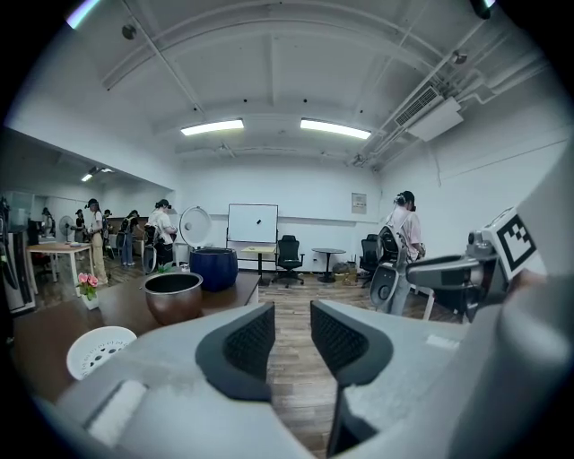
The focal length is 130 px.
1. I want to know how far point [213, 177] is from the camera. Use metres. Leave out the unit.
3.06
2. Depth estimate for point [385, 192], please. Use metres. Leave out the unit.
3.05
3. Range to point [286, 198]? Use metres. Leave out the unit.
3.17
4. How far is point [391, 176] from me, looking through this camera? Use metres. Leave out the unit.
2.75
